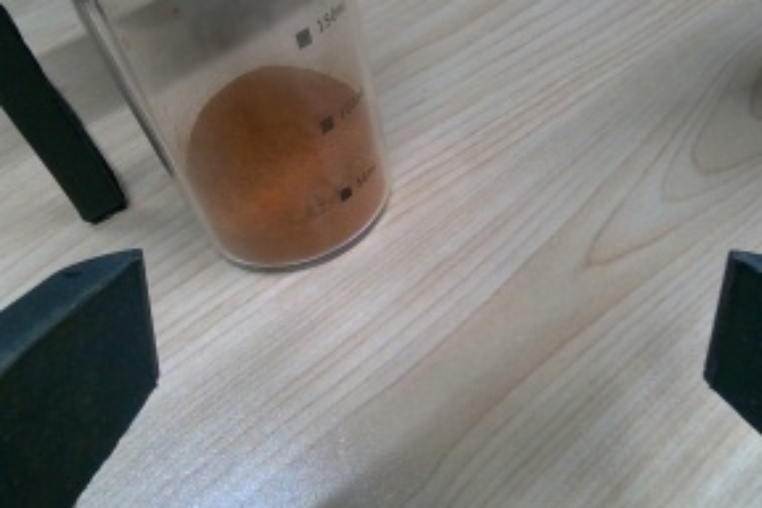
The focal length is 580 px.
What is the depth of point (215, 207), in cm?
21.7
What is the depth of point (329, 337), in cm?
21.6
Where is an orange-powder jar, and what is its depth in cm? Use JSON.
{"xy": [260, 120], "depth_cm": 18.8}
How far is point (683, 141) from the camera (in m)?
0.252
